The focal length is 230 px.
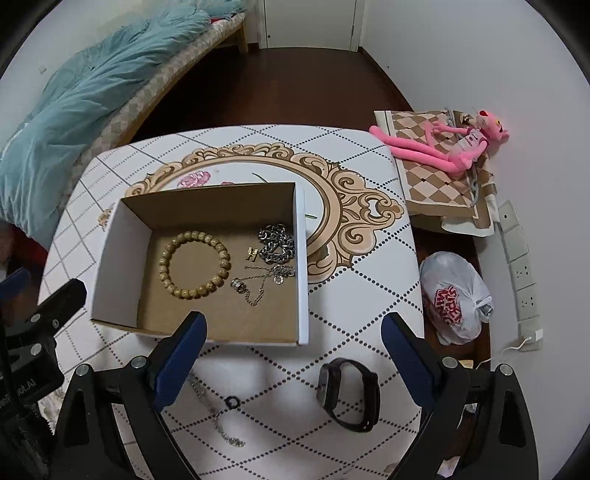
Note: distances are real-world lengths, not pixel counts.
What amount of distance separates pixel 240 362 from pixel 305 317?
9.7cm

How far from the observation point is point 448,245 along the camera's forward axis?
0.685 metres

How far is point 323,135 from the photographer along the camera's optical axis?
0.297 m

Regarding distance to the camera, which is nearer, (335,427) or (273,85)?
(335,427)

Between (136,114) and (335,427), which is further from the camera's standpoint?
(136,114)

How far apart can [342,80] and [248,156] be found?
1.449m

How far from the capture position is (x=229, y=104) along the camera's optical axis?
42.15 inches

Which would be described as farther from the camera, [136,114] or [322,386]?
[136,114]

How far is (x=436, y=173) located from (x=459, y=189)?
0.313 ft

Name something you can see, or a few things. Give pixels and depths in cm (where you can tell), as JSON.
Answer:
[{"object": "thin necklace", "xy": [257, 286]}, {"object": "wooden bead bracelet", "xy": [195, 264]}, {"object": "table", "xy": [368, 229], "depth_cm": 23.7}, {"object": "loose silver chain", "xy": [216, 415]}, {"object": "black watch", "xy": [349, 395], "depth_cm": 17.3}, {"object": "cardboard box", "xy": [122, 254], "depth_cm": 17.8}]

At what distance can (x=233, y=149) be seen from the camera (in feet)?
0.941

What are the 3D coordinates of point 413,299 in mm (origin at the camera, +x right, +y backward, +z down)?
(123, -206, 49)

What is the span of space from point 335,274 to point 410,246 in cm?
9.5

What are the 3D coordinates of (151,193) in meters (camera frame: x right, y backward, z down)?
(-0.129, -0.173, -0.053)

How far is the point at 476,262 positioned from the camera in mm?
618

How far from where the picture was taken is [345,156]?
28.1 centimetres

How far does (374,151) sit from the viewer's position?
0.940ft

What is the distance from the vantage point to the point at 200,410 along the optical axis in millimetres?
164
